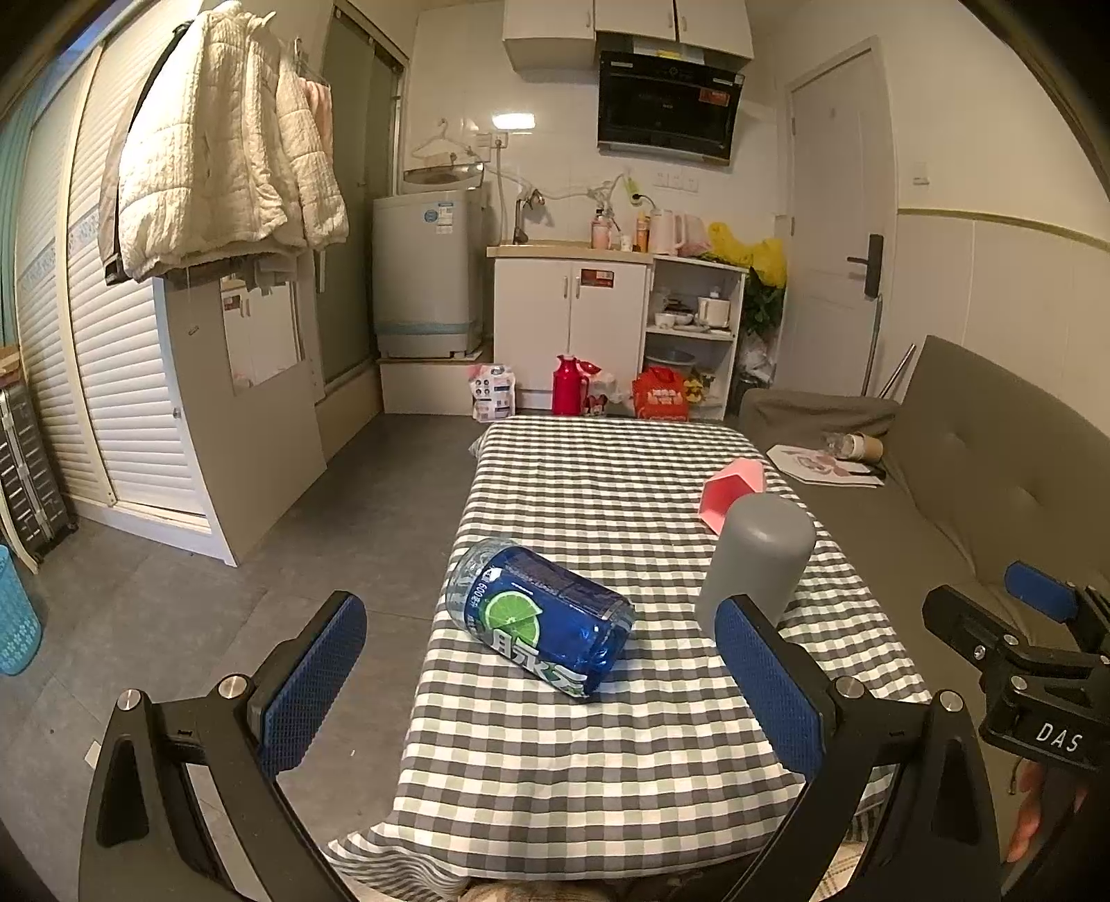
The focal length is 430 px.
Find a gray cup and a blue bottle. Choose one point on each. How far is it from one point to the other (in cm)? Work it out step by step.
Gray cup: pixel (764, 546), depth ≈ 24.2 cm
Blue bottle: pixel (541, 615), depth ≈ 23.7 cm
Offset across the image ≈ 14.6 cm
Depth offset = 24.2 - 23.7 = 0.5 cm
Distance = √(offset across the image² + depth offset²) = √(14.6² + 0.5²) = 14.6 cm
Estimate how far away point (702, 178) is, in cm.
181.0
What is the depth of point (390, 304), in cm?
181.7
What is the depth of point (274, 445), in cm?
118.9
